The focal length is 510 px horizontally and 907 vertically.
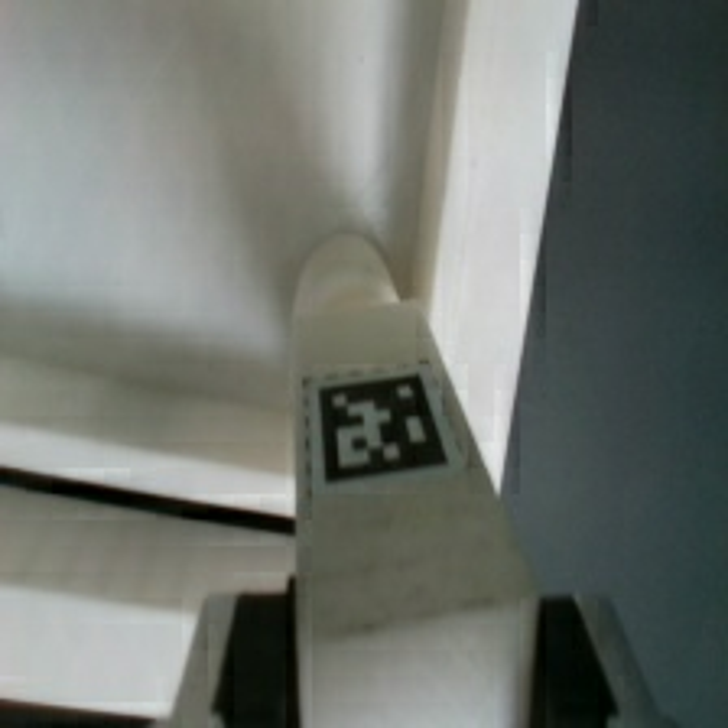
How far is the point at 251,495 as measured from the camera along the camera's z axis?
0.149 m

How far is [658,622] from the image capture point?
0.200m

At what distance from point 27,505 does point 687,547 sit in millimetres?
224

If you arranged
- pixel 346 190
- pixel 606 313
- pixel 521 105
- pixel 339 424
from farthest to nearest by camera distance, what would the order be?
pixel 606 313, pixel 346 190, pixel 521 105, pixel 339 424

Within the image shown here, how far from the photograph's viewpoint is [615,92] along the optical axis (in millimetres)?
161

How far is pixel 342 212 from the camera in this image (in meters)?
0.151

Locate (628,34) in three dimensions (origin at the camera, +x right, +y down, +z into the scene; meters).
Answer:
(0.080, -0.056, 0.158)

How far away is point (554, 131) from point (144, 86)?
0.110 metres

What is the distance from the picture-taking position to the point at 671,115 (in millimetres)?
164

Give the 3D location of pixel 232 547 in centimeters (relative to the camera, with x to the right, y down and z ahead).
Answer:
(-4.0, 3.1, 15.2)

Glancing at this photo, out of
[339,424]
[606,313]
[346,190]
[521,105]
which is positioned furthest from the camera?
[606,313]

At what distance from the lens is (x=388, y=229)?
0.155 m

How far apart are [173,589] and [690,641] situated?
7.60 inches

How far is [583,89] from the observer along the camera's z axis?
0.524 ft

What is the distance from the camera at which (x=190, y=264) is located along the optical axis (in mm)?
152

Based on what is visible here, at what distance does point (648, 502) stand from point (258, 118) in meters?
0.156

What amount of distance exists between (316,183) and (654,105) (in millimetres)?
108

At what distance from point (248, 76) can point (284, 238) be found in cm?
2.7

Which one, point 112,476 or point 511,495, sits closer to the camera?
point 112,476

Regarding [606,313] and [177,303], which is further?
[606,313]

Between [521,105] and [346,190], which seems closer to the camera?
[521,105]

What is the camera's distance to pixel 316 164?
0.485 ft

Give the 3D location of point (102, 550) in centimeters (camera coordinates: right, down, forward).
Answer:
(-7.5, 3.1, 14.5)
